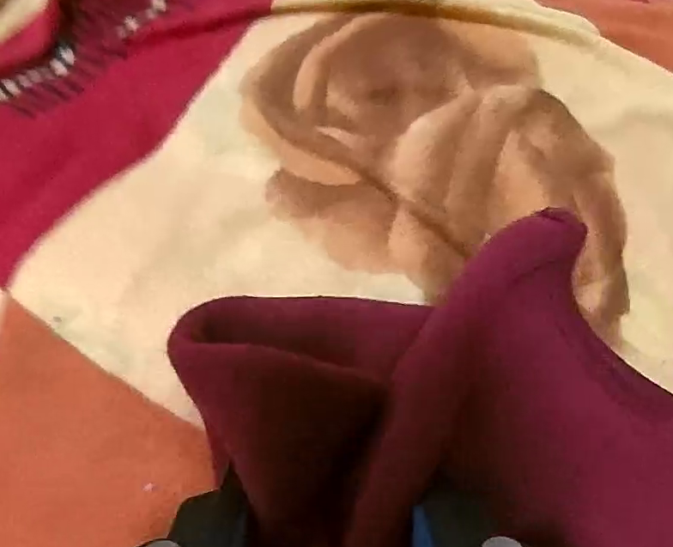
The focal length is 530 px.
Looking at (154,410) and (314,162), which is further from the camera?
(314,162)

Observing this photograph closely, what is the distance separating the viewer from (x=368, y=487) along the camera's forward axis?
89 mm

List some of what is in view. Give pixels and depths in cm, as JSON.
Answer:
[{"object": "garment", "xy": [486, 387], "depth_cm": 11.0}]

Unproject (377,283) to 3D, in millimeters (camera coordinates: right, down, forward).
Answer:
(14, 3, 177)

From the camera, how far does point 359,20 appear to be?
9.03 inches

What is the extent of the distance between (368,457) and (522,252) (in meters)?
0.06

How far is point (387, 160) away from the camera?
204 millimetres

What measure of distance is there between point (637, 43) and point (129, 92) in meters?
0.28

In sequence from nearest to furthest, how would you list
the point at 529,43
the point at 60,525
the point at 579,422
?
the point at 579,422, the point at 60,525, the point at 529,43

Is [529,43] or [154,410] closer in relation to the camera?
[154,410]

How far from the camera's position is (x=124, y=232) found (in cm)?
17.8

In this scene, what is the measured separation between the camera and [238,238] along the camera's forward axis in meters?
0.18

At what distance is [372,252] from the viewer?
185mm

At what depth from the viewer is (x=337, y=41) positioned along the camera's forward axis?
22.5 centimetres

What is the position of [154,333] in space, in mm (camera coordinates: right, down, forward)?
(-57, 18, 158)

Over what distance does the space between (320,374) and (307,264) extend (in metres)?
0.09

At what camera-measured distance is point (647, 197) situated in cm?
22.3

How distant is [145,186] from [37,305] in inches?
2.42
